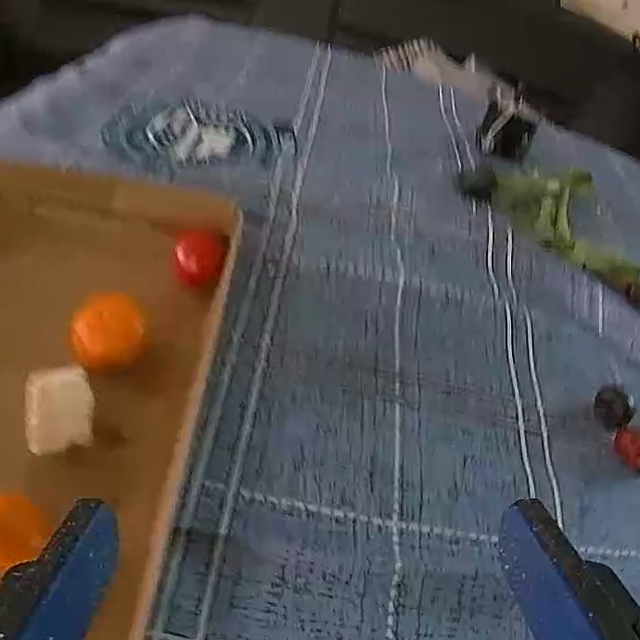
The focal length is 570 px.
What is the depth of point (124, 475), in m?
0.213
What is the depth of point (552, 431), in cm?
28.8
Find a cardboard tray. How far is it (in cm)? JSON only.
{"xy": [32, 242], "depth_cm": 29.0}
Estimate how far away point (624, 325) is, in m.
0.359
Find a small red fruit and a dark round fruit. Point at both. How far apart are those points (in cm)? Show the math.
Small red fruit: pixel (201, 250), depth ≈ 28.4 cm
Dark round fruit: pixel (614, 405), depth ≈ 29.4 cm
Gap in the image plane ≈ 24.4 cm
Depth gap = 29.4 - 28.4 = 1.0 cm
Distance = √(gap in the image plane² + depth gap²) = √(24.4² + 1.0²) = 24.4 cm
